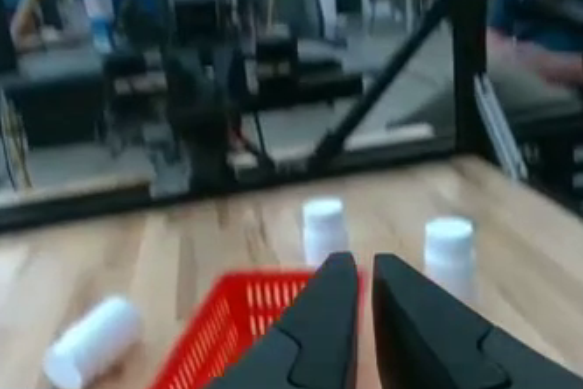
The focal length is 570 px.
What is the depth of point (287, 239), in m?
0.622
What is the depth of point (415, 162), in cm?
80.1
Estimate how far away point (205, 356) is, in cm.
37.6
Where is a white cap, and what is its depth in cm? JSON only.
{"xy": [450, 233], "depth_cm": 43.7}
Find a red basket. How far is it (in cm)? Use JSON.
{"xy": [251, 295], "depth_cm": 42.4}
